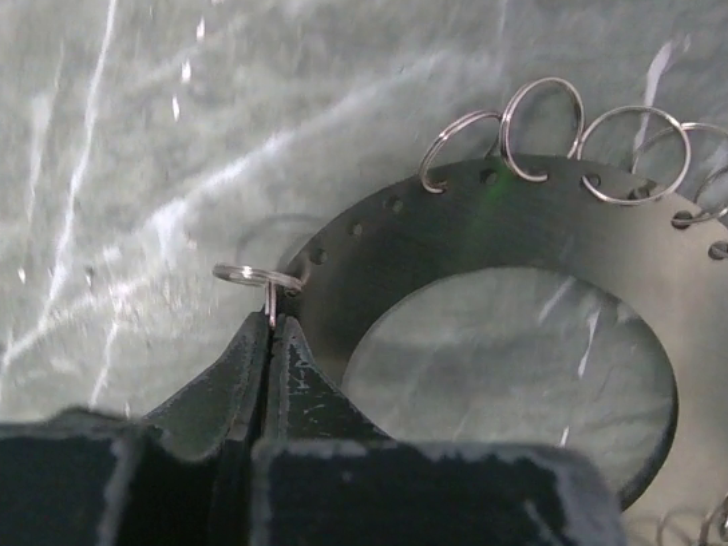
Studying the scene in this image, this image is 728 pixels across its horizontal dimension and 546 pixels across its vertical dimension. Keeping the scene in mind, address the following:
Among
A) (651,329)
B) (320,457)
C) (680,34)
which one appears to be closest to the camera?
(320,457)

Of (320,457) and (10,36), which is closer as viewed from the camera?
(320,457)

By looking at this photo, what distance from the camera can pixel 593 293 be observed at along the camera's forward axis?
0.500 ft

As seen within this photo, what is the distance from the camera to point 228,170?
14.4cm

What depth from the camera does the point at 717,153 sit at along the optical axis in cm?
14.1

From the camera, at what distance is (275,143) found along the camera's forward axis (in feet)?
0.463

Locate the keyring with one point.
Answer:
[537, 222]

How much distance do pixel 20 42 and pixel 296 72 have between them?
0.230 ft

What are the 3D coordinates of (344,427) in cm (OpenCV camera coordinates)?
(-0.3, 2.1, 7.9)

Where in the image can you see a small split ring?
(249, 275)

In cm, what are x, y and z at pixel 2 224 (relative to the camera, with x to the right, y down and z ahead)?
(-10.0, -1.3, 14.9)

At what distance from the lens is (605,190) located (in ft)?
0.462

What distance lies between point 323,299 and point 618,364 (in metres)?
0.079

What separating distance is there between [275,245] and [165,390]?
56mm

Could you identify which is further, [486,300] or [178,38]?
[486,300]

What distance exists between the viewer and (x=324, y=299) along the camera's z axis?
0.499ft

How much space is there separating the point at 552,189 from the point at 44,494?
13.0 cm

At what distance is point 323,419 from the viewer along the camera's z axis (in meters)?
0.081

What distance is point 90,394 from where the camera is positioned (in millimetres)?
166
